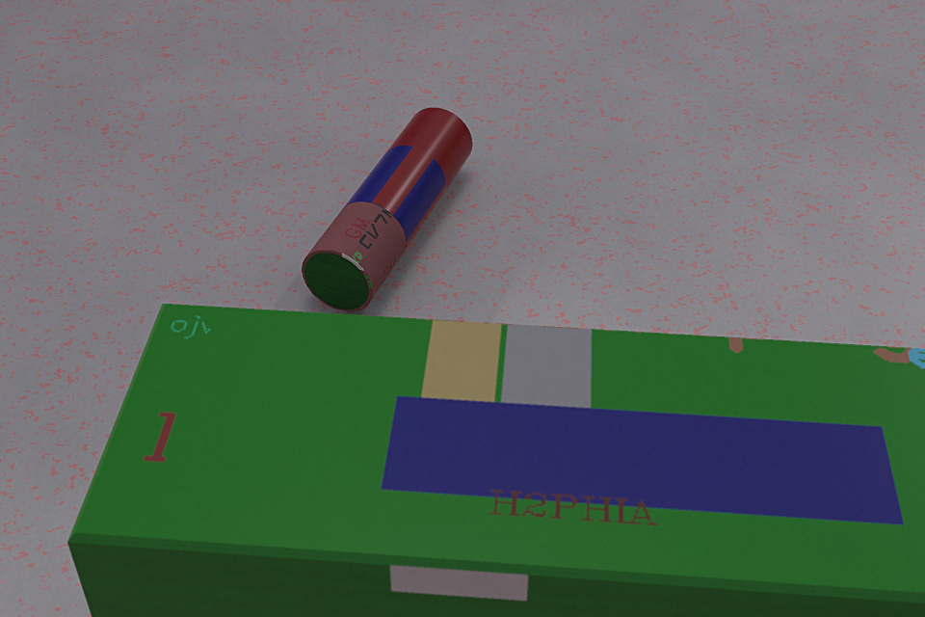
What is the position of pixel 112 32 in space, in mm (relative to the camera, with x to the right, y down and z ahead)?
(-111, -87, 398)

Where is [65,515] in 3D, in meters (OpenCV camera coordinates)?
(-0.080, 0.042, 0.253)

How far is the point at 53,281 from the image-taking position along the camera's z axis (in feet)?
1.01

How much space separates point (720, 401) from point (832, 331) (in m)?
0.15

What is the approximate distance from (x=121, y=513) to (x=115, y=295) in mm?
167

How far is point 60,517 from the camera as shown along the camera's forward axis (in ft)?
0.83

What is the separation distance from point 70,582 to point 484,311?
112 mm

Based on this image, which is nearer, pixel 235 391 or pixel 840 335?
pixel 235 391

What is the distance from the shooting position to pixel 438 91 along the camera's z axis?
1.223 ft

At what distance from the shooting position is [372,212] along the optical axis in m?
0.30

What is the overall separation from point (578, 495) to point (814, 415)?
0.108 ft

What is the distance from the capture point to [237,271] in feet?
1.02

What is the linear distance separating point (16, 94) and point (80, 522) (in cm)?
25.8

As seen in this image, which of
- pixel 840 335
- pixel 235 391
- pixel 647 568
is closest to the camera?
pixel 647 568

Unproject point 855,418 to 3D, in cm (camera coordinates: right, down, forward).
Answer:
(4.9, 1.4, 15.6)

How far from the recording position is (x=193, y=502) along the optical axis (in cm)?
14.6

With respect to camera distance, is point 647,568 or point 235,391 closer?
point 647,568

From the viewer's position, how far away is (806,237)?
32.1 cm

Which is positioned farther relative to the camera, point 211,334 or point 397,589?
point 211,334

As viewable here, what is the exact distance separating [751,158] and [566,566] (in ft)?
0.76

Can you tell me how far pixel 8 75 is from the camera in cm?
37.8

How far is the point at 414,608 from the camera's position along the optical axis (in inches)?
5.71

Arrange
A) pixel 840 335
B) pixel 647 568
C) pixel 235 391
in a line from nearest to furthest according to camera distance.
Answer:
pixel 647 568 → pixel 235 391 → pixel 840 335
